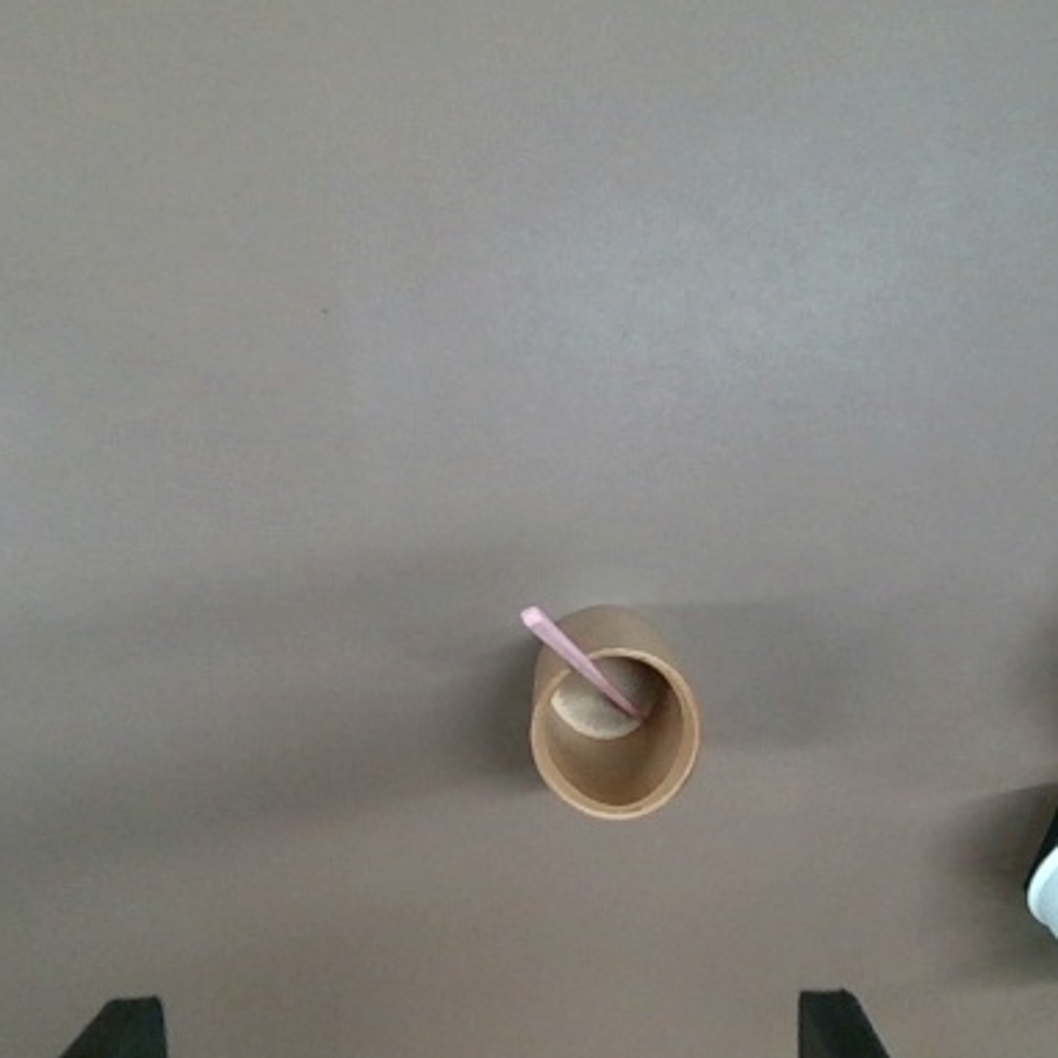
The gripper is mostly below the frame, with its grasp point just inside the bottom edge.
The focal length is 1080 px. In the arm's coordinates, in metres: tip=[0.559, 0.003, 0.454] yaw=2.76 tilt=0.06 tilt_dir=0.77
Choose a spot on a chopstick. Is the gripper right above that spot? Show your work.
Chopstick: at (580, 663)
Going straight down, the gripper lands at: (550, 584)
Error right in the image ~ 0.016 m
Error up in the image ~ -0.022 m
Image right, in the arm's axes = (cos(yaw), sin(yaw)) = (cos(2.76), sin(2.76)) = (-0.928, 0.372)
Image up, in the arm's axes = (-sin(yaw), cos(yaw)) = (-0.372, -0.928)
Move = error right * image right + error up * image up = 0.016 * (-0.928, 0.372) + (-0.022) * (-0.372, -0.928) = (-0.007, 0.026) m
Target = tip + move = (0.559, 0.003) + (-0.007, 0.026) = (0.552, 0.029) m
Distance to move = sqrt((-0.007)**2 + 0.026**2) = 0.027 m
Lined up (within 0.02 m)? 0.027 >= 0.02, so no
